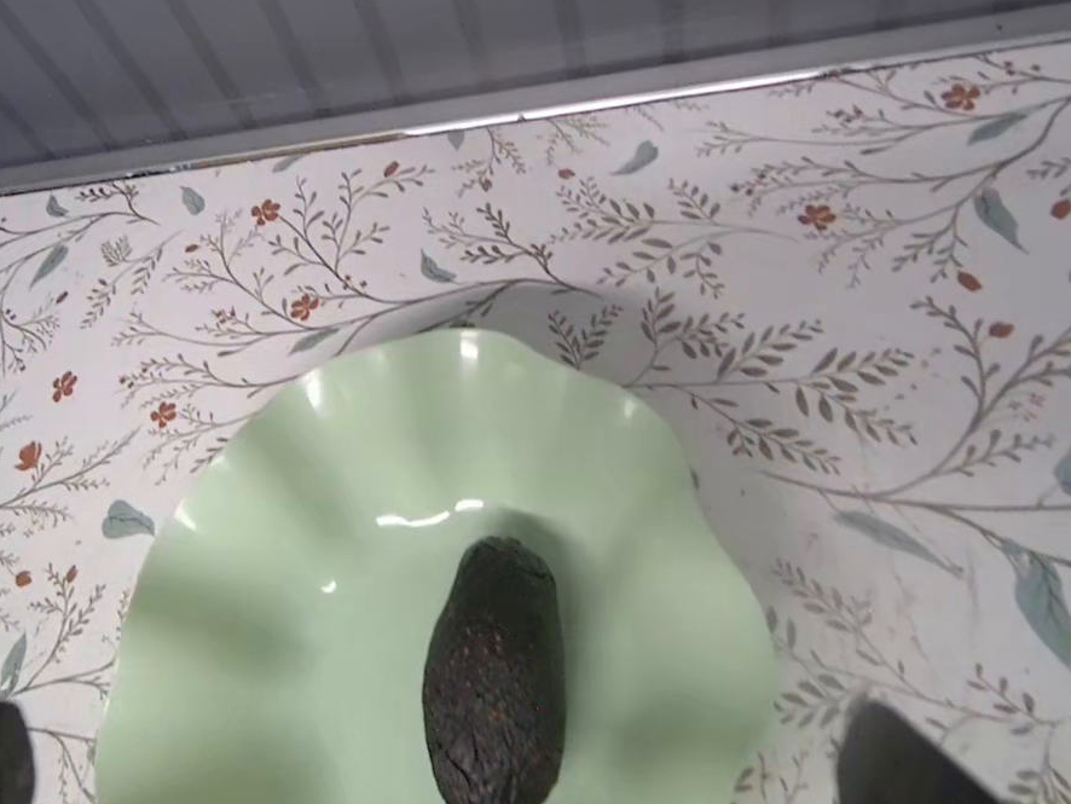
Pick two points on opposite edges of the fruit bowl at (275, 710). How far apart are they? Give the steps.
Real size ~ 23.2 cm
Edge pixels: (116, 678), (777, 678)
Size in pixels = 777 - 116 = 661 px
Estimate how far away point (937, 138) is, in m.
0.381
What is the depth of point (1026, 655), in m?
0.271
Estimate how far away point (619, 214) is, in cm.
41.2
